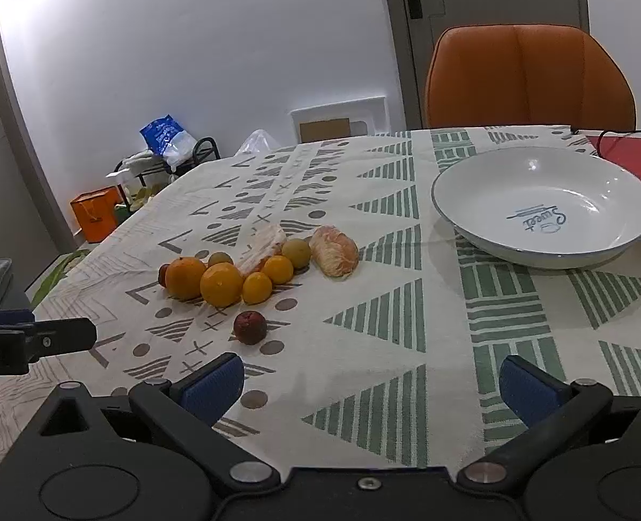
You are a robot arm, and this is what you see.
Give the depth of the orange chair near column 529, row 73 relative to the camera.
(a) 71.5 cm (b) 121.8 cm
(a) 71.5 cm
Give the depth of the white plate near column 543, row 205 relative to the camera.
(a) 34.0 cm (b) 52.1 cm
(a) 34.0 cm
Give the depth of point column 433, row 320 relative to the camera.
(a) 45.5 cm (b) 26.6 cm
(b) 26.6 cm
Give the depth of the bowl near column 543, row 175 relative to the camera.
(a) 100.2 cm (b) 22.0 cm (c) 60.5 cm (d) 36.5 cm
(d) 36.5 cm
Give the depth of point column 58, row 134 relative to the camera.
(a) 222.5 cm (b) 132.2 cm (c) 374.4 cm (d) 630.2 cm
(a) 222.5 cm
